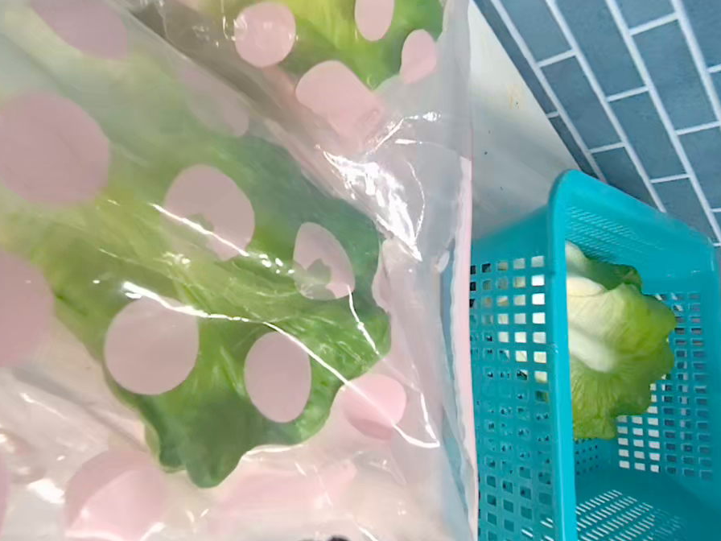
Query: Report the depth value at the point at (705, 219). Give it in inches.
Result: 25.5 in
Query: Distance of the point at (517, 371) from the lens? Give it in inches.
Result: 13.1 in
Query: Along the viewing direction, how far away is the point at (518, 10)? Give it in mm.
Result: 472 mm
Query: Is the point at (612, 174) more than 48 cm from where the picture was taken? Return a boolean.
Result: true
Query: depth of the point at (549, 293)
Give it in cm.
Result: 30.1 cm
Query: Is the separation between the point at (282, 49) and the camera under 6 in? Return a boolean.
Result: false
